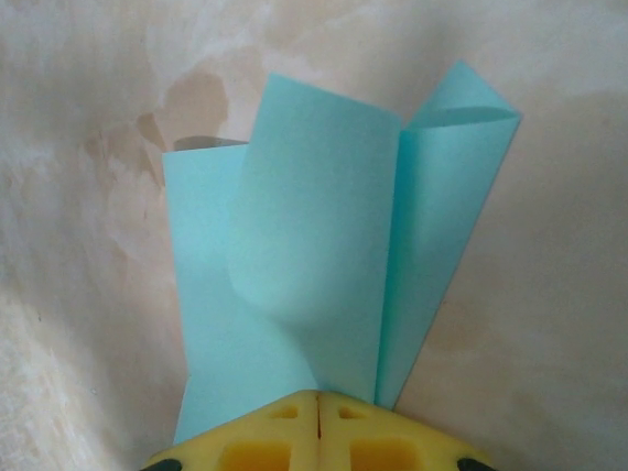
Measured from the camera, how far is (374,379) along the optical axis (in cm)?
8.2

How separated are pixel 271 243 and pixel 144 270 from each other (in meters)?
0.063

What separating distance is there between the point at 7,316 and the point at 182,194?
0.682 feet

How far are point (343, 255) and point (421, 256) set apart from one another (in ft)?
0.049

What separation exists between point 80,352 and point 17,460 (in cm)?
19.2

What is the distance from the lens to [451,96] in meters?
0.066

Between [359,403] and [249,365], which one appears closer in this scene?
[359,403]

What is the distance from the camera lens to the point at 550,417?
2.47 inches

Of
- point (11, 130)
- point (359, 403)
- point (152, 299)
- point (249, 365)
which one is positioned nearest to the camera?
point (359, 403)

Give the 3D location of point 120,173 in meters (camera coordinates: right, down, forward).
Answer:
(-0.060, -0.019, 0.135)

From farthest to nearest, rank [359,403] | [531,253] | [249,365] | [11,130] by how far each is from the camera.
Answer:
1. [11,130]
2. [249,365]
3. [359,403]
4. [531,253]

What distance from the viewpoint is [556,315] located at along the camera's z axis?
60 mm

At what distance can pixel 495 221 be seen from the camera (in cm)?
6.4

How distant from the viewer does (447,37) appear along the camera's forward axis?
0.065 metres

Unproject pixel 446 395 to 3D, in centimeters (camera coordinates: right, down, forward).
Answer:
(2.3, 2.8, 7.3)

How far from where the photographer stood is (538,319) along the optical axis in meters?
0.062

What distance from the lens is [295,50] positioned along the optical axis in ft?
0.274

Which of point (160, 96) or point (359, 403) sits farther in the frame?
point (160, 96)

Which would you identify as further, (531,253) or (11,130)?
(11,130)

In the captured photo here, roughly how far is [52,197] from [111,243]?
0.050 metres

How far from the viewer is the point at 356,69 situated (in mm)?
75

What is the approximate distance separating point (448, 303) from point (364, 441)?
0.027 meters

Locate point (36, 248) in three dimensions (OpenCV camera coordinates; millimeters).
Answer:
(-126, 6, 196)
